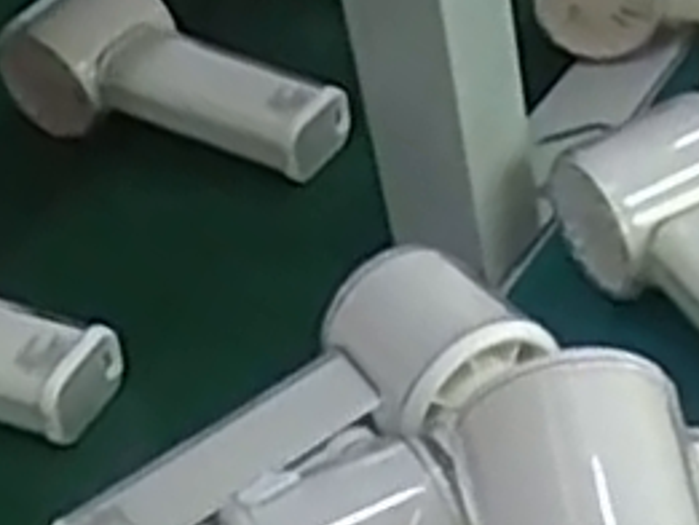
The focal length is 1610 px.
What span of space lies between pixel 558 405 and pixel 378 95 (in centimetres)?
19.0

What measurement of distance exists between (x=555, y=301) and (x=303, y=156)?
0.435ft

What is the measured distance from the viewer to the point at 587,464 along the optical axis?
370 millimetres

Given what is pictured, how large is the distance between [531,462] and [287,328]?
321 mm

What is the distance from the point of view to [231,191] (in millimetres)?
699

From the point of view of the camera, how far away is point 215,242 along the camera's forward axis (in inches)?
27.80

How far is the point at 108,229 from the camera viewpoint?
2.382 ft

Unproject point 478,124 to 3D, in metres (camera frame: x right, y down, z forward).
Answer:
(0.043, -0.046, 0.536)

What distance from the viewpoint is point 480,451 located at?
400 mm

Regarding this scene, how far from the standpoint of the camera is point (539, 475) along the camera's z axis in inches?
14.81

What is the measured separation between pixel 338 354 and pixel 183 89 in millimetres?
215

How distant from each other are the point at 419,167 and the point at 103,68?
18.9cm

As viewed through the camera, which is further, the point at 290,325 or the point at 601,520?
the point at 290,325

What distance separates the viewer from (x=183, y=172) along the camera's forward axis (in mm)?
706

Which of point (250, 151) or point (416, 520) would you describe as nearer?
point (416, 520)

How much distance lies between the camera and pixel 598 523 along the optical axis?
1.185 ft

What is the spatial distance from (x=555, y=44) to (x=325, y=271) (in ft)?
0.45

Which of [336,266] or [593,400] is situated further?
[336,266]

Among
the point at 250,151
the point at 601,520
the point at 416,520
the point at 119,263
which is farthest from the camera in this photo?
the point at 119,263

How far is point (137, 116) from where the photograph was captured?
2.255 ft

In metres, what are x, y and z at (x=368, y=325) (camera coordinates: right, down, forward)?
(0.006, 0.020, 0.513)

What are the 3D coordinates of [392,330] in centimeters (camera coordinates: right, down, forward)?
(1.4, 2.2, 51.0)

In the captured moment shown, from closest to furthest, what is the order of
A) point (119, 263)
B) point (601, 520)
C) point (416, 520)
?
1. point (601, 520)
2. point (416, 520)
3. point (119, 263)
